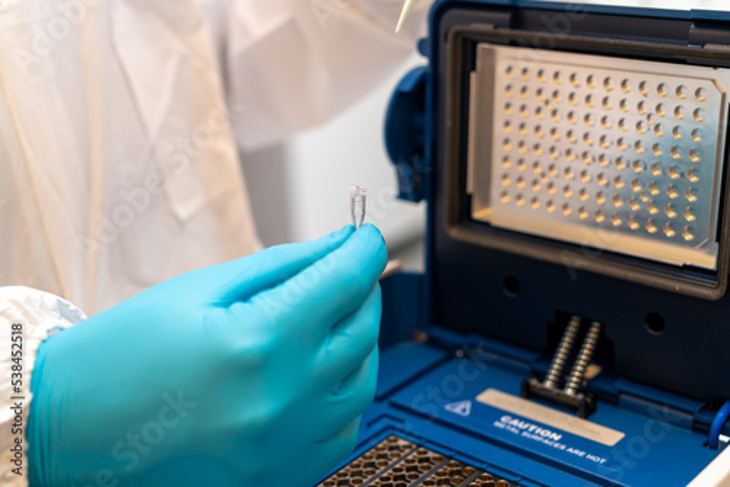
Query: Next: the spot at (95, 206) or the yellow label, which is closer to the camera?
Result: yellow label
Query: closest to cam between the spot at (259, 360) and the spot at (100, 75)?
Result: spot at (259, 360)
Query: Estimate, in the real 3D scene, the distance from the spot at (259, 360) to the spot at (94, 352). Report lengths in centimeters.
Result: 6.7
Query: Depth estimate for the spot at (94, 352), please. Report lengths in centimeters.
Result: 50.6
Query: So how far is the yellow label at (551, 417) from the spot at (100, 75)? Report lengths in centimeters.
Result: 29.2
